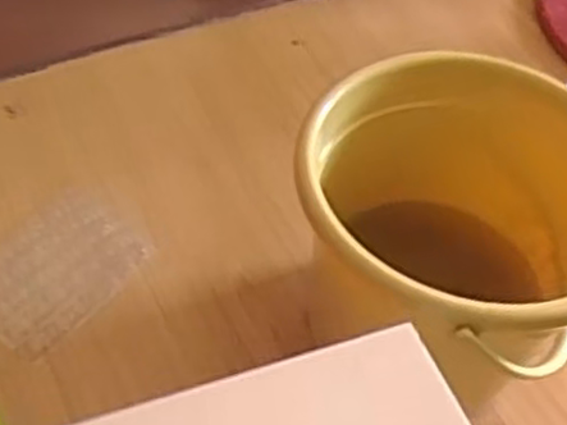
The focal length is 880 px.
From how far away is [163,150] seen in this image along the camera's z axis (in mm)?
1241

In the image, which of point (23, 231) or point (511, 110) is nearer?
point (511, 110)

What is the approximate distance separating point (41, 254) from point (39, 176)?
12.5cm

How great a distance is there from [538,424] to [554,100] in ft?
1.191

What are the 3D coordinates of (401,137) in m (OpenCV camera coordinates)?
(0.138, -0.089, 1.053)

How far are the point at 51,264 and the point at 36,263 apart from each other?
0.019m

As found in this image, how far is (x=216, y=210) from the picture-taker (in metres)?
1.194

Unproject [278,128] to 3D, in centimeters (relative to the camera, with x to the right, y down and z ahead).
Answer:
(-0.8, -12.1, 127.3)

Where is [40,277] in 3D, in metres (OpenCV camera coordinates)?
(-0.303, 0.081, 1.082)

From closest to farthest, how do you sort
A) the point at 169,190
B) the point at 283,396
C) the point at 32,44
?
1. the point at 283,396
2. the point at 169,190
3. the point at 32,44

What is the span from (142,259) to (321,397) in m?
0.655

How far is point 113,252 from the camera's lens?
1127 mm

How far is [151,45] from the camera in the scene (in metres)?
1.345

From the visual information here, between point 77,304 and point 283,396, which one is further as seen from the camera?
point 77,304

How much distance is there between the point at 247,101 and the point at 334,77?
0.525ft

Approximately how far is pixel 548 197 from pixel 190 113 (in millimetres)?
508

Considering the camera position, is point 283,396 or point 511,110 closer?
point 283,396

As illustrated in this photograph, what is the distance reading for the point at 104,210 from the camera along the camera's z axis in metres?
1.169

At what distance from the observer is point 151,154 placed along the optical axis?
123.7cm

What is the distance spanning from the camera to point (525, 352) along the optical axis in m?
0.937

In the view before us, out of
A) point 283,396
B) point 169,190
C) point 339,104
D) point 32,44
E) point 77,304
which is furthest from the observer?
point 32,44

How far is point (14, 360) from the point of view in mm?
1008

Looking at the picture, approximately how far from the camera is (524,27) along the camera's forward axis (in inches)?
62.94
